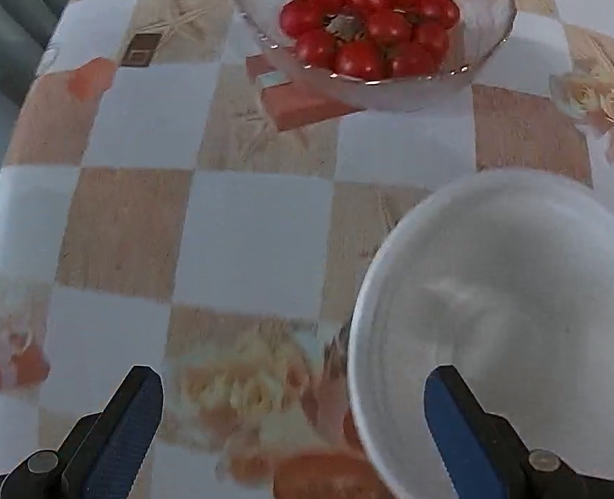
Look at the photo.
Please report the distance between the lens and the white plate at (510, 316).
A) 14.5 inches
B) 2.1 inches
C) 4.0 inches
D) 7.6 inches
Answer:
D) 7.6 inches
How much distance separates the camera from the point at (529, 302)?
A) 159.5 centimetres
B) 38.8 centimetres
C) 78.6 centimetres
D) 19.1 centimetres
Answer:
D) 19.1 centimetres
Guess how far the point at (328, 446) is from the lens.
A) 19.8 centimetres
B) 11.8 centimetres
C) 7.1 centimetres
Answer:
A) 19.8 centimetres
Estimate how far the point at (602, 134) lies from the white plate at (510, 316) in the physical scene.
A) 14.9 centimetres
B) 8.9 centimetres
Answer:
A) 14.9 centimetres
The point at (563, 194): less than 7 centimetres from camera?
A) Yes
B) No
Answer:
B) No
